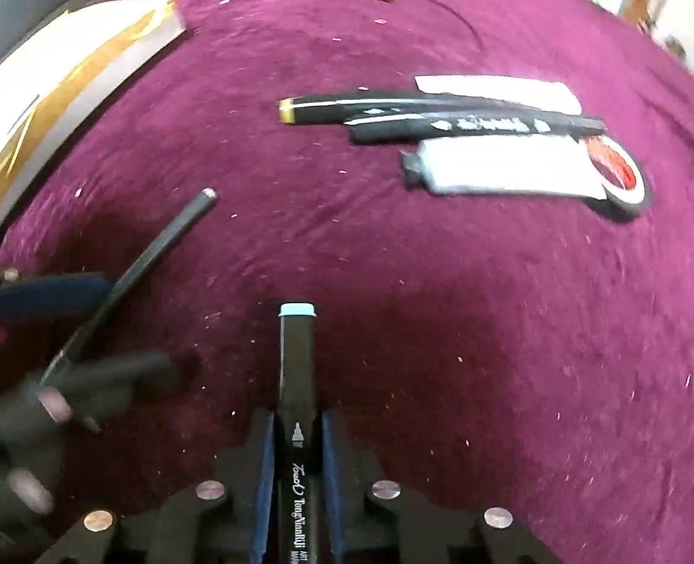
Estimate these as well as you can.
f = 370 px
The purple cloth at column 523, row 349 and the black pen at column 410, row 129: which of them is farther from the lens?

The black pen, it's more distant.

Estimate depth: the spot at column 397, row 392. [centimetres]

It's 12.9 centimetres away.

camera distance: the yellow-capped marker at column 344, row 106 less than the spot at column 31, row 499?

nope

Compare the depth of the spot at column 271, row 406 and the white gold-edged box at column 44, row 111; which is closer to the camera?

Closer: the spot at column 271, row 406

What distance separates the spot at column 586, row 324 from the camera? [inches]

Depth: 5.5 inches.

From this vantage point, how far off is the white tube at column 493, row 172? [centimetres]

Roughly 14.7 centimetres.

